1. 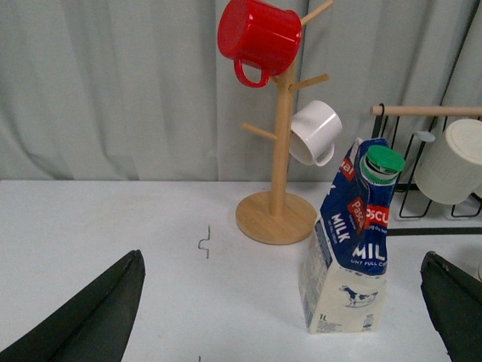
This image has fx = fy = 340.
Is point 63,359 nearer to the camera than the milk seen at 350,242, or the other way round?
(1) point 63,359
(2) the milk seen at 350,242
1
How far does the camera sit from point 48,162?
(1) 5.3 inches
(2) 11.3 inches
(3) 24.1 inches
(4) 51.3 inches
3
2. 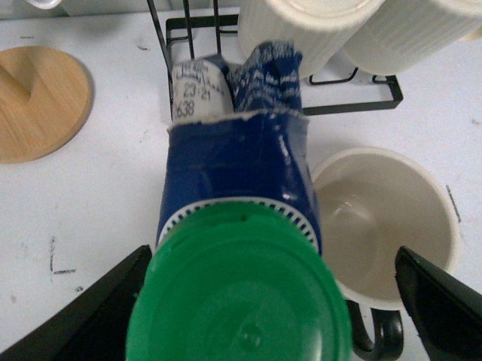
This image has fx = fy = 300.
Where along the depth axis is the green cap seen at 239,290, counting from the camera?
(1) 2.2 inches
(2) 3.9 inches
1
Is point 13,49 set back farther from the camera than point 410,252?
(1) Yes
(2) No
1
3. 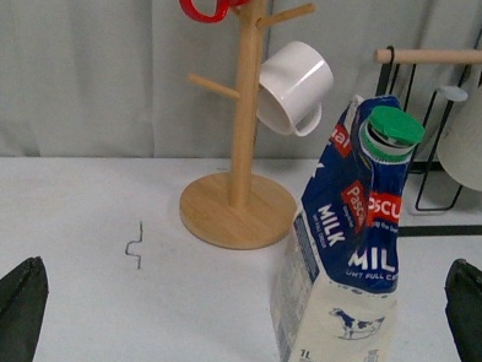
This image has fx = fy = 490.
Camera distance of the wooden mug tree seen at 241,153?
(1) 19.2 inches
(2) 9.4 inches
1
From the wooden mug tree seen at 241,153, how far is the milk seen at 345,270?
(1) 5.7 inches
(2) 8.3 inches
2
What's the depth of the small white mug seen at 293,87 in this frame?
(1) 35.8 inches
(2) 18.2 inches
2
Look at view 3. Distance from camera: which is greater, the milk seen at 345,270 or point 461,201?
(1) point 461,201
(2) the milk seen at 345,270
1
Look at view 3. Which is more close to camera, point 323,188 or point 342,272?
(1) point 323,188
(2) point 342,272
2
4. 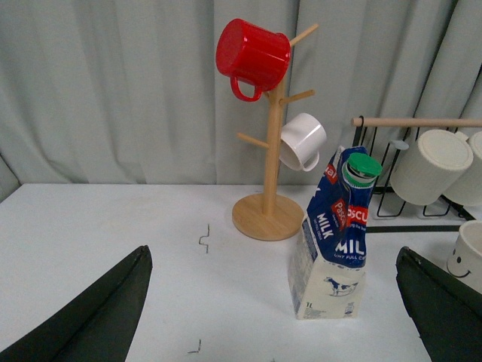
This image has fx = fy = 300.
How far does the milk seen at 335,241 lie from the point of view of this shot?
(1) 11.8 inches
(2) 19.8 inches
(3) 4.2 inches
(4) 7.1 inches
1
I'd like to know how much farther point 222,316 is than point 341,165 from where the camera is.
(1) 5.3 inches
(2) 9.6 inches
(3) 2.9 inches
3
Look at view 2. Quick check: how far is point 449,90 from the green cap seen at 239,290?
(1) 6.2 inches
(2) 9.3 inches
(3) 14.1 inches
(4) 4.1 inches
3
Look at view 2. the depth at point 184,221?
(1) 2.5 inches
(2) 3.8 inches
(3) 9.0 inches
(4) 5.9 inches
1
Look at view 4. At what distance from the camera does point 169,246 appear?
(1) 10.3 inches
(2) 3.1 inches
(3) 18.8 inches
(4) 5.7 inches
3
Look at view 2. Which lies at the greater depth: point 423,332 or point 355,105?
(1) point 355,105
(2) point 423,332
1
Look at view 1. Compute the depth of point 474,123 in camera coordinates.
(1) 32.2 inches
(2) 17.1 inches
2
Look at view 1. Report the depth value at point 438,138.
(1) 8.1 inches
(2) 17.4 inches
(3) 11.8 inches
2
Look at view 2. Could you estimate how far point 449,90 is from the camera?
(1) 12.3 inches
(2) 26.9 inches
1
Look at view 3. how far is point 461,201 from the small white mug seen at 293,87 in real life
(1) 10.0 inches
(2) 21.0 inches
1
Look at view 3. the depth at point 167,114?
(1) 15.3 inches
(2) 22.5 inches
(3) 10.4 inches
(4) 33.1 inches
2
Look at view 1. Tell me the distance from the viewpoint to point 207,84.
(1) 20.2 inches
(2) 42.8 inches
1
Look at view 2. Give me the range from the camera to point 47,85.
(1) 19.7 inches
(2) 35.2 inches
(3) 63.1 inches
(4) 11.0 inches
4
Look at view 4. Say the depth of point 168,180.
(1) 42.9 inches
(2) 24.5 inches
2
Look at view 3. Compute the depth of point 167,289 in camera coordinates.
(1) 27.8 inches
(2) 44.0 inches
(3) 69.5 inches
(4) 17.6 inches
4
